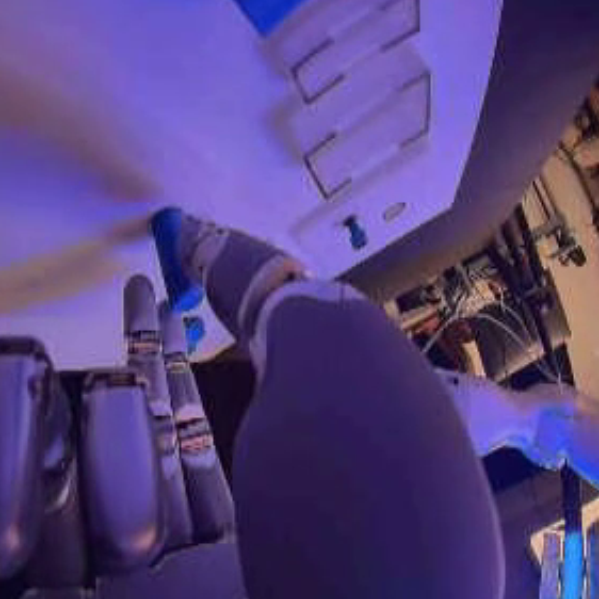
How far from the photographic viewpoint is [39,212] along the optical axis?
8.8cm

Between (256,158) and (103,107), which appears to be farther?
(256,158)

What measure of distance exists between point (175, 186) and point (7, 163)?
0.247 feet

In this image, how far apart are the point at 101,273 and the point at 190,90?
99mm

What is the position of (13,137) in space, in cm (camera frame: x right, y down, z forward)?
(-9.0, -5.1, 6.2)

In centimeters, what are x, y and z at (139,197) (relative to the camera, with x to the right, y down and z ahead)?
(-7.2, -4.1, 11.9)

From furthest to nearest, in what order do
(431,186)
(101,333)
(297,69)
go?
1. (431,186)
2. (101,333)
3. (297,69)

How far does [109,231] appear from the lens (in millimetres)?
122

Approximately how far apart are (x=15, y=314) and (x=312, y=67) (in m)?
0.184

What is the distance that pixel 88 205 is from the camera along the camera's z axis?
0.103 m

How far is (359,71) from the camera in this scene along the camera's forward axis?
0.370ft

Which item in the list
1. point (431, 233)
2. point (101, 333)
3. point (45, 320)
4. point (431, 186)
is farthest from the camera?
point (431, 233)

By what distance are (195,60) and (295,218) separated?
4.92 inches

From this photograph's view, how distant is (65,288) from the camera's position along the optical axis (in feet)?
0.423

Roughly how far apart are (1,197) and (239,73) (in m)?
0.100

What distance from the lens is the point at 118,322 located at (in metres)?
0.195

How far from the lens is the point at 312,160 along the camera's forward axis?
13.8 cm

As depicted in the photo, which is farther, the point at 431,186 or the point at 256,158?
the point at 431,186

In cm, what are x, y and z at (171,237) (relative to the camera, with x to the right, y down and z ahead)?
(-5.6, -2.4, 12.1)

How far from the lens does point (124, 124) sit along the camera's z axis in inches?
3.51

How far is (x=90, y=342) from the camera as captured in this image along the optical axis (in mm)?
194

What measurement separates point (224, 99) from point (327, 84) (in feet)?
0.137
